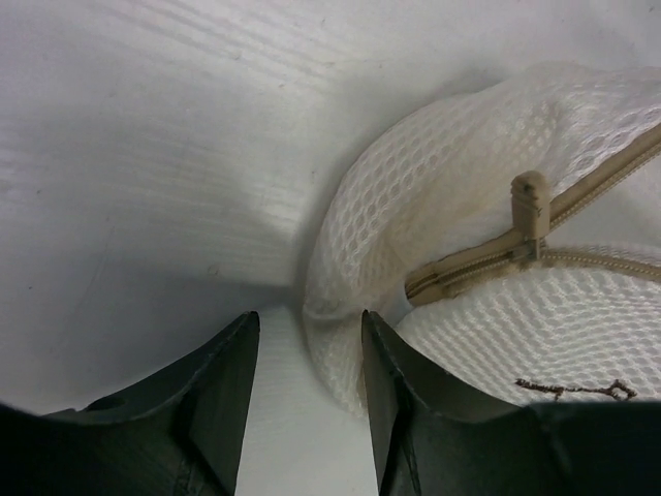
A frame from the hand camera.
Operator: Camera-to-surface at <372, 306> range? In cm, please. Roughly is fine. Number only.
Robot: 15
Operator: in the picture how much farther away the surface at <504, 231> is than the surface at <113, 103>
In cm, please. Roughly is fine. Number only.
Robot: 3
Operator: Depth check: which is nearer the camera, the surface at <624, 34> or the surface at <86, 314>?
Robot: surface at <86, 314>
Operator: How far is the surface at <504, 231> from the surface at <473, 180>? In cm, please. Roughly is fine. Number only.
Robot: 2
